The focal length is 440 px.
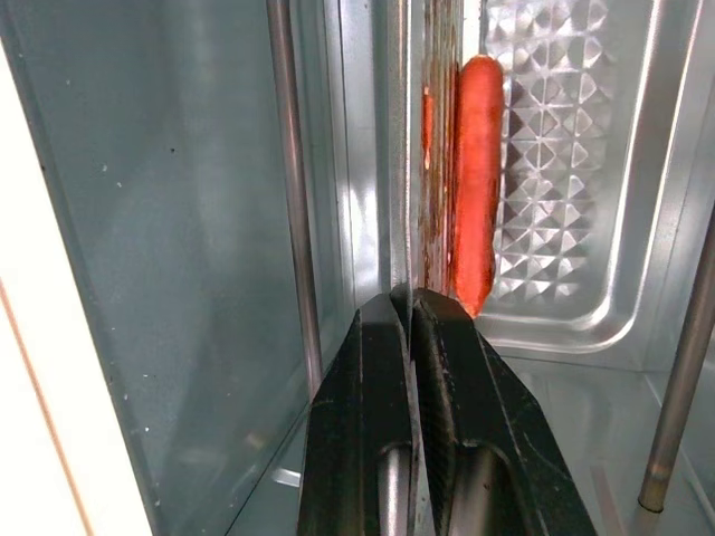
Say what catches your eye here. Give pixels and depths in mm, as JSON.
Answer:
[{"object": "sausage tray", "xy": [558, 168], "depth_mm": 224}]

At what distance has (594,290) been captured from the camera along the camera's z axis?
240mm

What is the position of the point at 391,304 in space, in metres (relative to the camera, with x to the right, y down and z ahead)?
(0.007, 0.006, 0.074)

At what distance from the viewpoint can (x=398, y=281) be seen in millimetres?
79

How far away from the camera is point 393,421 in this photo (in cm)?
6.8

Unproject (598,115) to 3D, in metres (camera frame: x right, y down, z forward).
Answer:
(0.120, -0.074, 0.211)

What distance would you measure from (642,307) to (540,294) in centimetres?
5.0

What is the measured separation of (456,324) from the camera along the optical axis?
0.077 metres

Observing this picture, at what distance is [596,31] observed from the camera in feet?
0.662

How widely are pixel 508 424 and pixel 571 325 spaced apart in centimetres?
21.2

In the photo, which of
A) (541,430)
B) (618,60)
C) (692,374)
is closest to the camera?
(541,430)

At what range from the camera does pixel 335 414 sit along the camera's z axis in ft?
0.205

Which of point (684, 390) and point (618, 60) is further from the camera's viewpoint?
point (618, 60)

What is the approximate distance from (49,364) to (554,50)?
235mm

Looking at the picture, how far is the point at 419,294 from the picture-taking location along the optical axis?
3.18 inches

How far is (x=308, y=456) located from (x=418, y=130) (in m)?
0.061

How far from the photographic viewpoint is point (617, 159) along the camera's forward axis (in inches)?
8.49

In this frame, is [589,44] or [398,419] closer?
[398,419]
